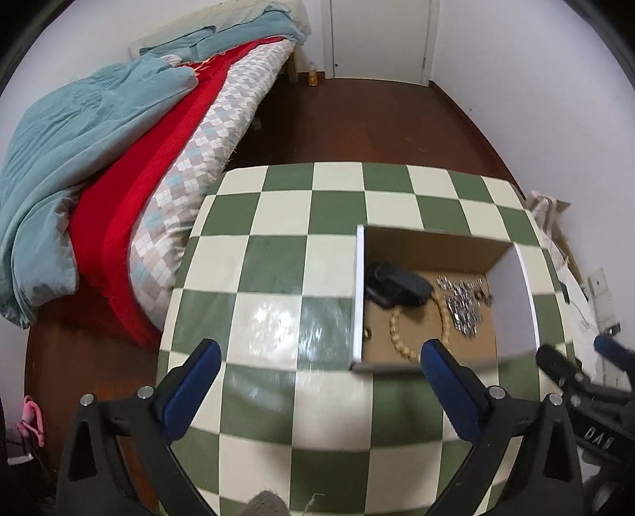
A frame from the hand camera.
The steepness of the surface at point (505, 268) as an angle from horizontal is 90°.
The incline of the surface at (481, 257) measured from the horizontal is 87°.
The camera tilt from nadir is 31°.
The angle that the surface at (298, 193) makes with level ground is 0°.
